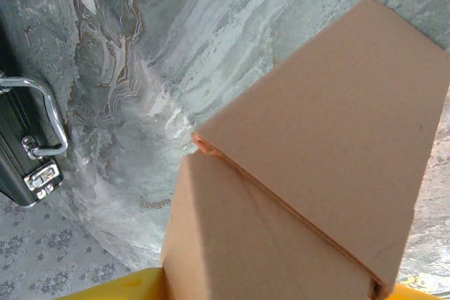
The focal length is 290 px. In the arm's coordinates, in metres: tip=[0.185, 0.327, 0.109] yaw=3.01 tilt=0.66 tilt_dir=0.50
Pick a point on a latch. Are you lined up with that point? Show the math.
Latch: pixel (41, 177)
Going straight down, the gripper lands at: (337, 122)
Gap right in the picture: about -0.312 m
Gap up in the picture: about -0.170 m
Picture right, in the arm's axes = (cos(yaw), sin(yaw)) = (cos(3.01), sin(3.01)) = (-0.991, 0.131)
Picture up, in the arm's axes = (-sin(yaw), cos(yaw)) = (-0.131, -0.991)
Move = gap right * picture right + gap up * picture up = -0.312 * (-0.991, 0.131) + (-0.170) * (-0.131, -0.991) = (0.331, 0.128) m
New position = tip + move = (0.185, 0.327) + (0.331, 0.128) = (0.516, 0.455) m
Length of the move = sqrt(0.331^2 + 0.128^2) = 0.355 m
Lined up (within 0.02 m)? 0.355 >= 0.02, so no
